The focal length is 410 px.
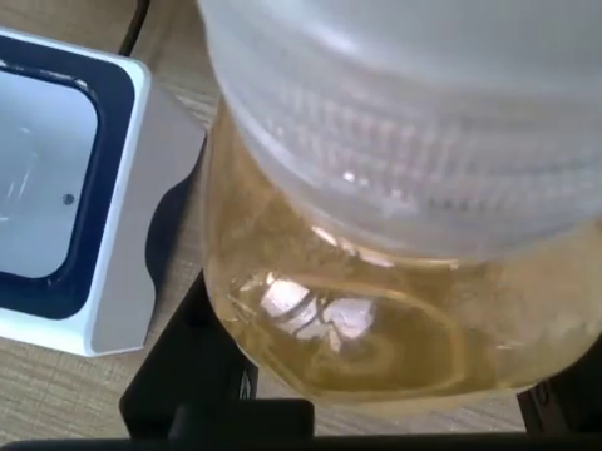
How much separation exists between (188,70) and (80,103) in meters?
0.081

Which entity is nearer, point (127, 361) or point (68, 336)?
point (68, 336)

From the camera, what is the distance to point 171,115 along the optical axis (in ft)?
0.514

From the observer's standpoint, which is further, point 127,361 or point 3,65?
point 127,361

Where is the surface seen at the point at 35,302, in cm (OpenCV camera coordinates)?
(-8.8, 2.6, 14.4)

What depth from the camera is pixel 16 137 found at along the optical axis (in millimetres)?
153

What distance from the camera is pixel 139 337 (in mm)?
180

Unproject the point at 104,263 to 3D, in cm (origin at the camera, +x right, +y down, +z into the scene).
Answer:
(-6.5, 1.3, 14.3)

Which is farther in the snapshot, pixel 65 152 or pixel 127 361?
pixel 127 361

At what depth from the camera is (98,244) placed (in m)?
0.143

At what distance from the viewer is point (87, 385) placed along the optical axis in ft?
0.655

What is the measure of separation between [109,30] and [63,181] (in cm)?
12.0

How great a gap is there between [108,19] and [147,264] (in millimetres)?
148

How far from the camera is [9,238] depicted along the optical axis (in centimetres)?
15.1

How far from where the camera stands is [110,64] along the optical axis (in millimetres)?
147

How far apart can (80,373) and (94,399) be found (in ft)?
0.044

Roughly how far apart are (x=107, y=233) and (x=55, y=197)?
0.085 ft

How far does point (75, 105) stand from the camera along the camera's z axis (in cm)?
15.0

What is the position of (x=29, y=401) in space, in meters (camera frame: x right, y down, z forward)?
(-0.124, 0.081, 0.200)

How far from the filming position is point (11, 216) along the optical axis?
0.152m
